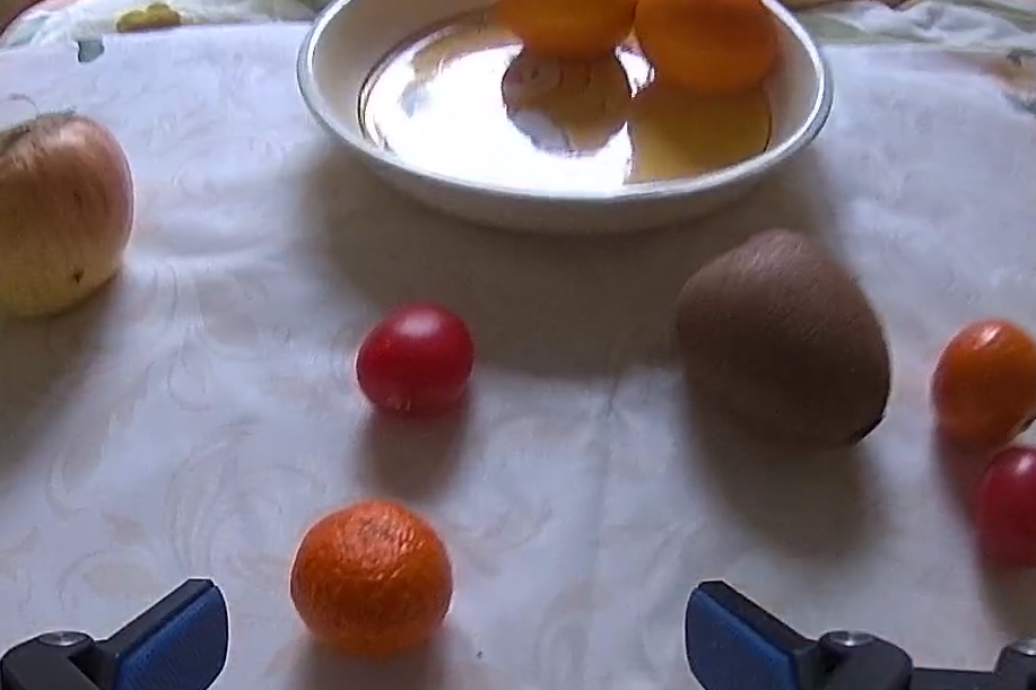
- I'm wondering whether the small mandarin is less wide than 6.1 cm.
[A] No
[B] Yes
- B
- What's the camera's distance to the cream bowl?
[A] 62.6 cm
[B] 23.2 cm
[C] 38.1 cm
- B
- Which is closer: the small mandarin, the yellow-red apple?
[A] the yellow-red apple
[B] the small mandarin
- B
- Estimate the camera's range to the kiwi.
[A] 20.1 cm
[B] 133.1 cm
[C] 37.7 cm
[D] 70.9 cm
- A
